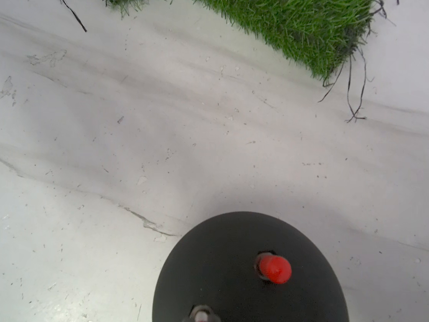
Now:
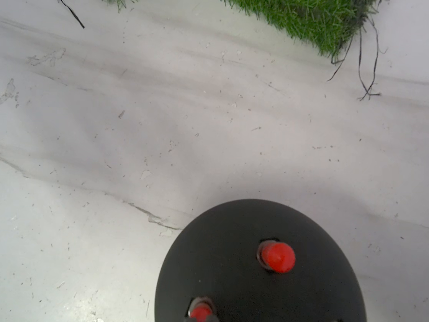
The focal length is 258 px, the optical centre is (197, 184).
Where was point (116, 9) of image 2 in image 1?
[119, 15]
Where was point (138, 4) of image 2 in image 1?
[141, 13]
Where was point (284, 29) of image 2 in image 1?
[281, 50]
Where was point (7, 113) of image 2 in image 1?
[3, 110]
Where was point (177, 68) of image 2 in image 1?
[177, 78]
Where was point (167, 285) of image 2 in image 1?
[167, 291]
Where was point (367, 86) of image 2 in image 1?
[354, 110]
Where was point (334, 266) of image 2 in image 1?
[323, 278]
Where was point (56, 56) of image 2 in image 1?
[56, 57]
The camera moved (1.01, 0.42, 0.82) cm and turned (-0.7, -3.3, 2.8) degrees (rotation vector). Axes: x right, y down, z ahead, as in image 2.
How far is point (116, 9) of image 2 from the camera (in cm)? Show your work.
In image 1: (119, 15)
Lens distortion: small, but non-square pixels can throw off triangulation
Depth ≈ 28.9 cm
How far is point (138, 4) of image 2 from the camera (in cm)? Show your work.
In image 1: (141, 13)
Lens distortion: small, but non-square pixels can throw off triangulation
Depth ≈ 28.8 cm
